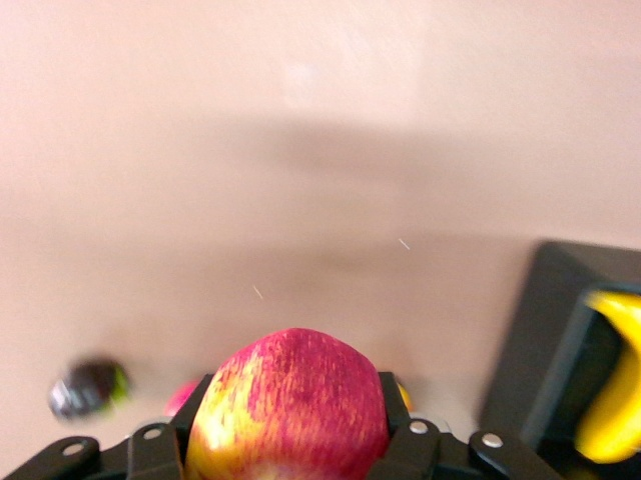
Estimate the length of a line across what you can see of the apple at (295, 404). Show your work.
Actual size ≈ 5.7 cm
Endpoints: (201, 404), (384, 404)
Size in pixels = 384 − 201 = 183 px
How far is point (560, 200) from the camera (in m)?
0.321
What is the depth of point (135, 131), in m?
0.326
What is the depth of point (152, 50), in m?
0.300
